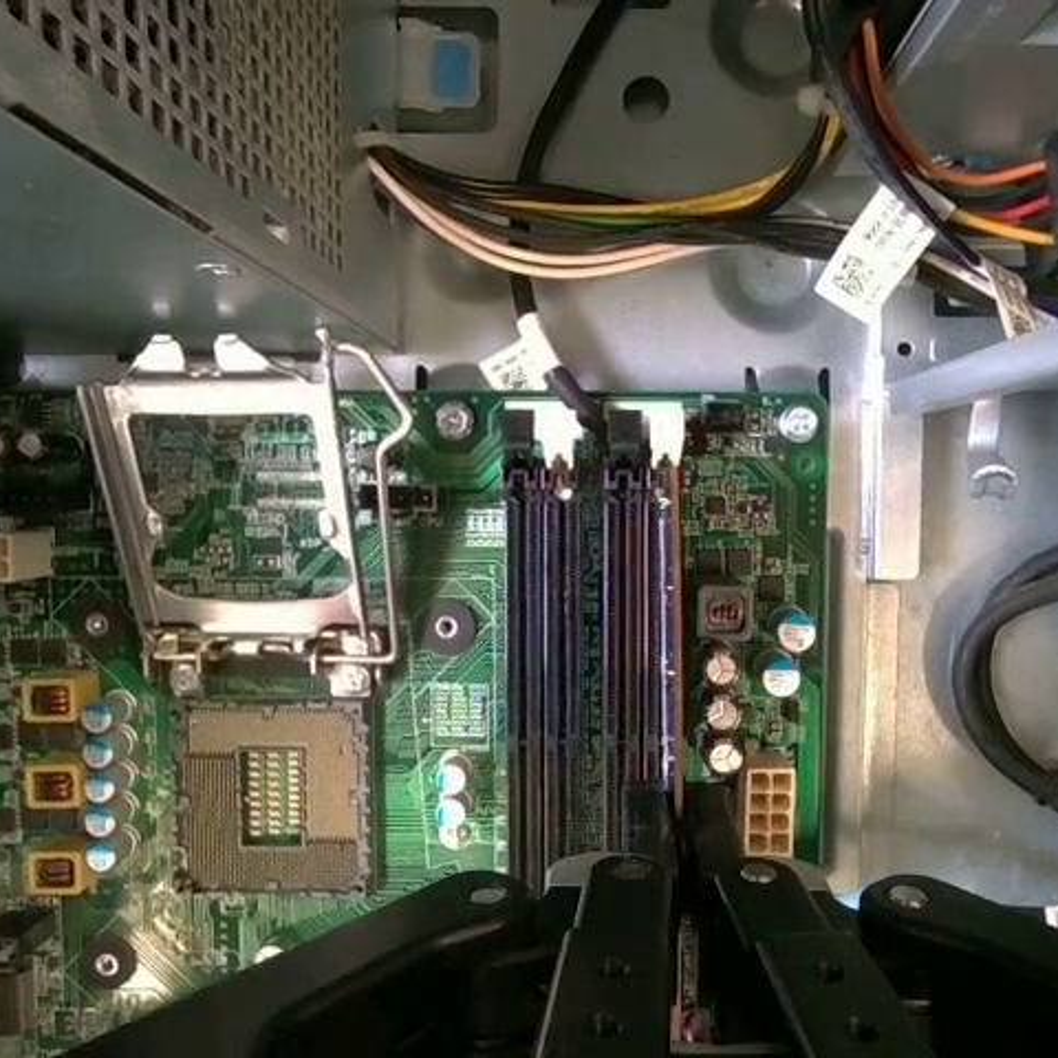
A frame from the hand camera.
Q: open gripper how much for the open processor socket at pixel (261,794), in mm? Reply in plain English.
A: The breadth of the open processor socket at pixel (261,794) is about 40 mm.
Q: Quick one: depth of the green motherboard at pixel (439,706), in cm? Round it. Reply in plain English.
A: The green motherboard at pixel (439,706) appears at a camera distance of 19 cm.
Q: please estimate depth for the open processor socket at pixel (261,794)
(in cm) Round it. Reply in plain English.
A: The open processor socket at pixel (261,794) has a depth from the camera of 19 cm.
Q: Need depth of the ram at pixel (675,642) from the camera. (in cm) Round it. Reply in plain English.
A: In camera coordinates, the ram at pixel (675,642) has a depth of 17 cm.
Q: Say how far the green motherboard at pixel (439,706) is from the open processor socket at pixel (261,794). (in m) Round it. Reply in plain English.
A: The segment joining the green motherboard at pixel (439,706) and the open processor socket at pixel (261,794) has a length of 0.04 m.
